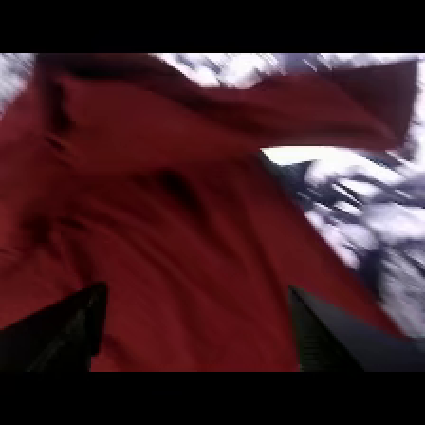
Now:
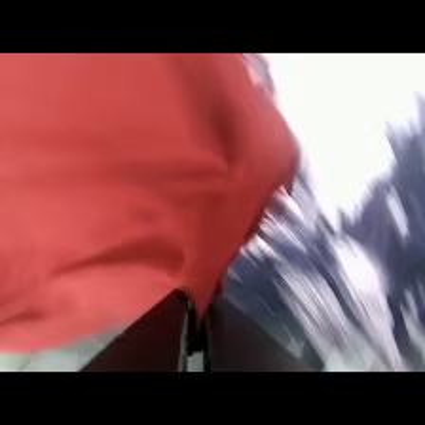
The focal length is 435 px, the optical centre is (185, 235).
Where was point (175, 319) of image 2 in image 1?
on the gripper
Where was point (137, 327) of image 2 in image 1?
on the gripper
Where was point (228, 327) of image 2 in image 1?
on the gripper
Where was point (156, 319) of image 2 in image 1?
on the gripper
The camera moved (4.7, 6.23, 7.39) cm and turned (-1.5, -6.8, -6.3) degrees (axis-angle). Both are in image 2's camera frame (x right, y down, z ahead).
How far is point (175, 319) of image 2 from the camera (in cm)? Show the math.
Same point in image 1: it moves with the camera, so can't triangulate
Estimated depth ≈ 12.6 cm
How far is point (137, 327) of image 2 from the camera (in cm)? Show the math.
Same point in image 1: it moves with the camera, so can't triangulate
Estimated depth ≈ 11.9 cm
